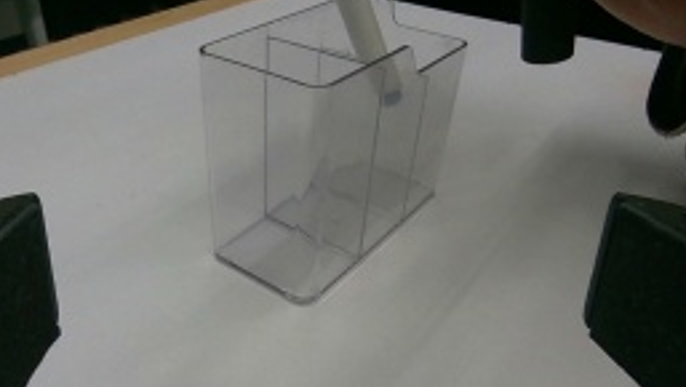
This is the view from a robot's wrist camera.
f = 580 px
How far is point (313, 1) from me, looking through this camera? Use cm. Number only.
66.5

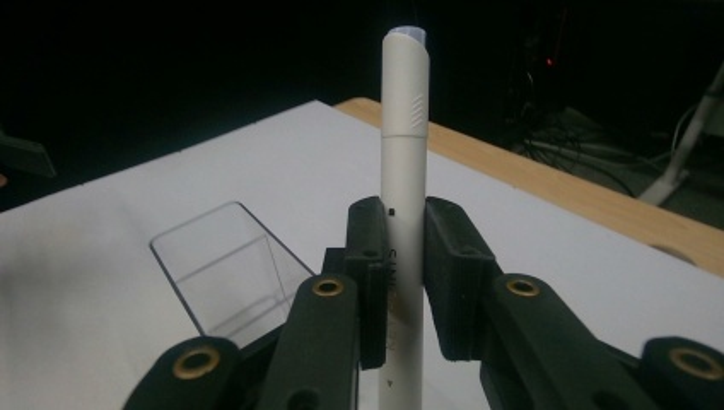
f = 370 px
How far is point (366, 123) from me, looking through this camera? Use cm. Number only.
59.0

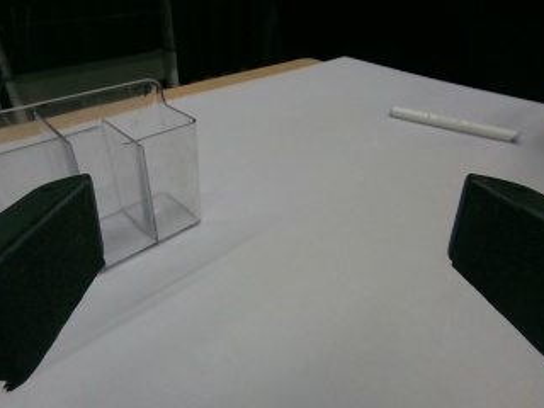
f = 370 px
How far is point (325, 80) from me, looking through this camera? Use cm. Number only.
63.6

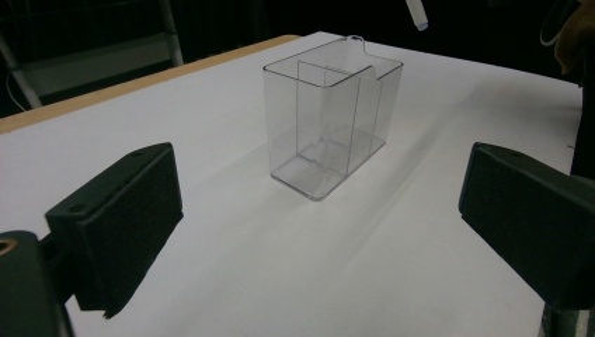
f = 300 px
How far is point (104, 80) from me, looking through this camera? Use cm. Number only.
163.5

